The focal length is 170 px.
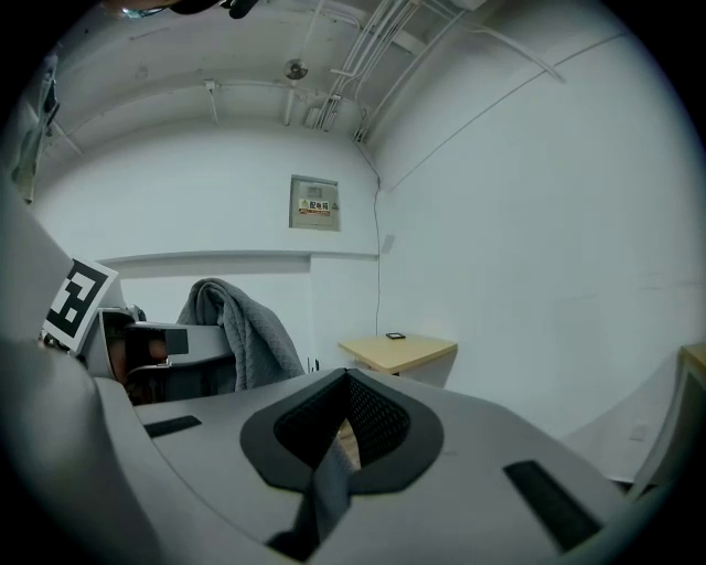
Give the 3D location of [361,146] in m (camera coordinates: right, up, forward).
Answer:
(0.087, 1.559, 1.581)

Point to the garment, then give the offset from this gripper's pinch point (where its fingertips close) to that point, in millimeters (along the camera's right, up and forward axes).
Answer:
(245, 330), offset (-77, 16, 7)

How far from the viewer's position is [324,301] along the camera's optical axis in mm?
1308

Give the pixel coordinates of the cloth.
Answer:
(325, 487)

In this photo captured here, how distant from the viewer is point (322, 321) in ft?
4.221

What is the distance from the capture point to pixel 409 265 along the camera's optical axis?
1288 millimetres

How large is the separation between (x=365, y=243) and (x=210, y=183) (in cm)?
141.4

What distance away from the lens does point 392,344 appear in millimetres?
1012

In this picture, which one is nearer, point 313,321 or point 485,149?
point 485,149

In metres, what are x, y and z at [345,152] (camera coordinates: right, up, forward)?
(-0.082, 1.374, 1.492)

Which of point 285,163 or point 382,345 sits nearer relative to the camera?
point 382,345

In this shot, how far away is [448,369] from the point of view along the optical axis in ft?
3.139

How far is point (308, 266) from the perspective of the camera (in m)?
1.353

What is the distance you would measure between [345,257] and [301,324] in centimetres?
66.8

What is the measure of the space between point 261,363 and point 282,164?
65.30 inches

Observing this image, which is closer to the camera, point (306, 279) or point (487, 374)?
point (487, 374)

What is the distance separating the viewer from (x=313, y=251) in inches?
49.42

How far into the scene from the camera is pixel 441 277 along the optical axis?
3.359 feet

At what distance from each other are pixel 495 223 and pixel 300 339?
150.8 cm
